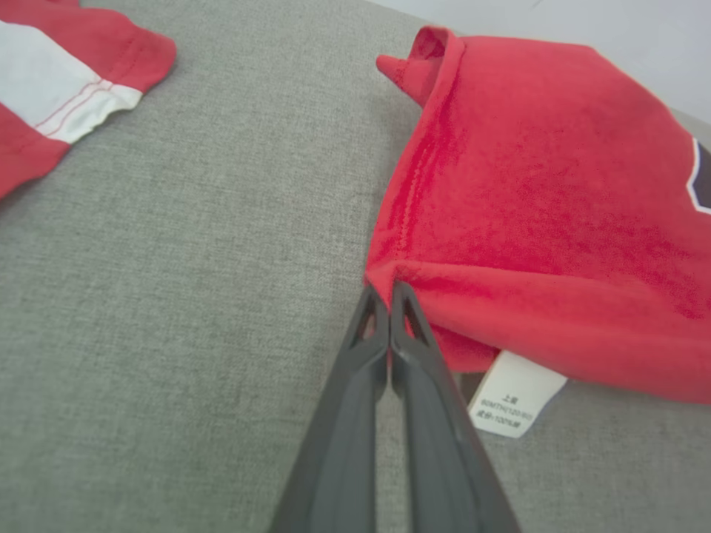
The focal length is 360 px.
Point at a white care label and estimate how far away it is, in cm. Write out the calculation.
Position in the image: (515, 403)
Opposite edges: (489, 432), (536, 363)
Size in the image = √((536 − 489)² + (432 − 363)²) = 83 px
True size ≈ 3.1 cm
Depth = focal length × true size / size in the image = 360 × 3.1 / 83 = 13.4 cm
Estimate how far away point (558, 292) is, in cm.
14.7
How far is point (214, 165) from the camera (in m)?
0.150
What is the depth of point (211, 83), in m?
0.175
